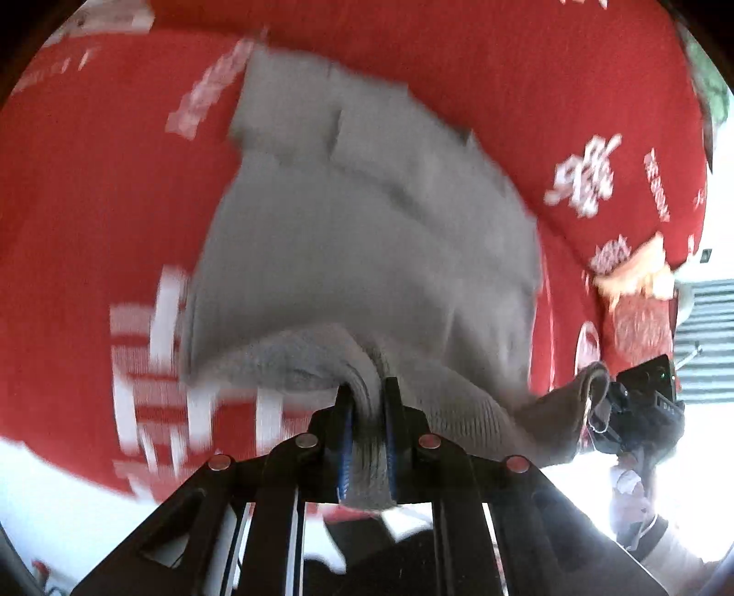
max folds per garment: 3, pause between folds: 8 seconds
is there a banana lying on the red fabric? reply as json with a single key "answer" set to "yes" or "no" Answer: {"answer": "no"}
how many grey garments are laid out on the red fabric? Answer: just one
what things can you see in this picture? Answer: there's a grey garment, a red cloth with white prints, black gripper fingers in front, and another black device being held on the right.
Along the viewing direction, how far away is the spot at x=204, y=280, in centimetres? Answer: 17.9
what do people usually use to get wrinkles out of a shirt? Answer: an iron or a steamer
I'd like the distance from the camera to the grey knitted garment at x=367, y=239. (Unit: centimetres) Answer: 23.3
The spot at x=428, y=438 — depth, in centimetres? Answer: 8.2
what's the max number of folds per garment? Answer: 3 folds
Can you tell how far the spot at x=314, y=262 is from the camera, in centimetres? Answer: 21.3
